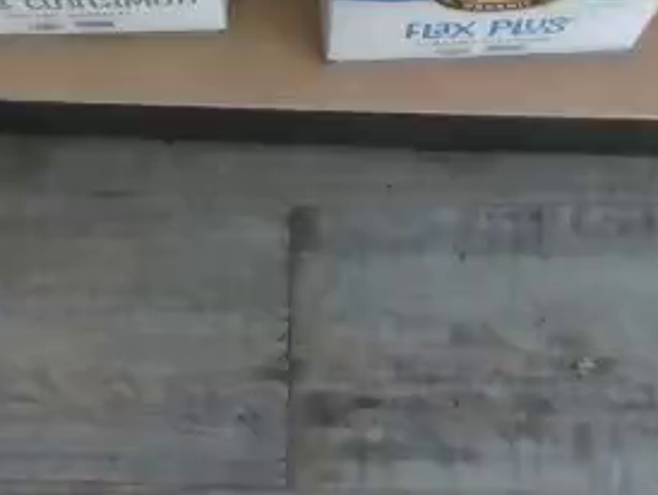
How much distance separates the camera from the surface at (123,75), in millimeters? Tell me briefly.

In this image, the depth of the surface at (123,75) is roughly 611 millimeters.

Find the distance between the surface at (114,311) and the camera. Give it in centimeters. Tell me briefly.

The camera sees the surface at (114,311) at a depth of 67.5 centimeters.

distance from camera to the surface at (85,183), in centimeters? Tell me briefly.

Looking through the camera, the surface at (85,183) is about 68.5 centimeters away.

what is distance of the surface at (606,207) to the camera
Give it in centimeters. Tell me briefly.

In this image, the depth of the surface at (606,207) is roughly 68.3 centimeters.

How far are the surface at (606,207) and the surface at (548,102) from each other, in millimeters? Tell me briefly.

Taking depth into account, the surface at (606,207) and the surface at (548,102) are 89 millimeters apart.

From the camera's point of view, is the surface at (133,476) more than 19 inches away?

Yes.

